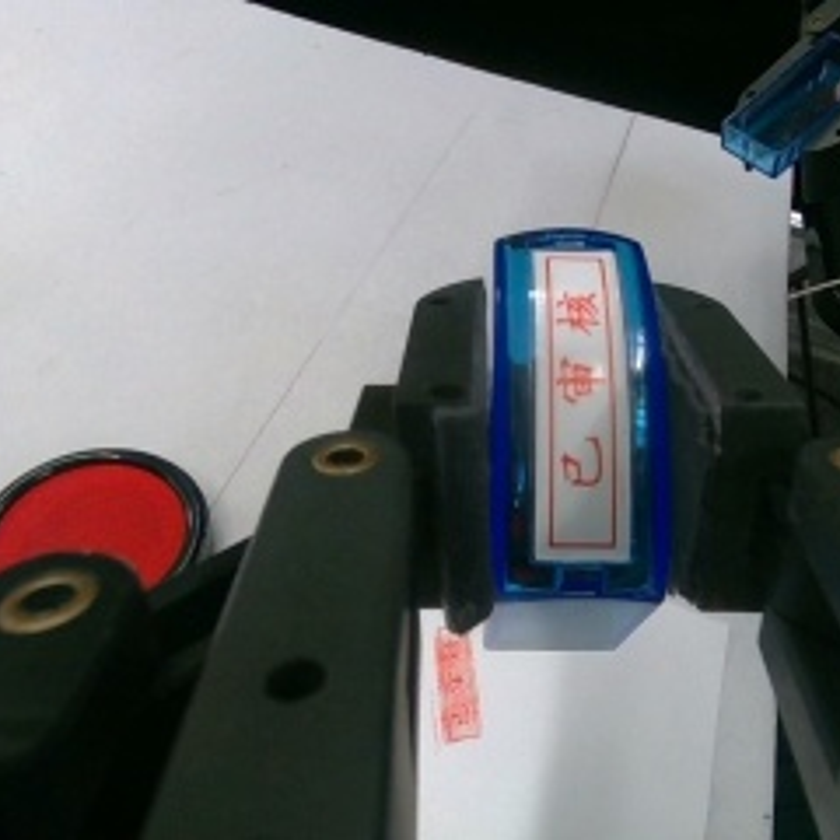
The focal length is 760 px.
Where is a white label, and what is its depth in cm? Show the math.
Position in the image: (579, 470)
Edges: (579, 253), (583, 557)
Apparent size = sqrt((583 - 579)**2 + (557 - 253)**2) = 304 px
Real size ~ 4.2 cm
Depth = focal length * real size / apparent size = 760 * 4.2 / 304 = 10.5 cm
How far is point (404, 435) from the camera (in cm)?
8.6
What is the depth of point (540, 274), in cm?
10.6
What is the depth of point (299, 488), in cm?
7.4
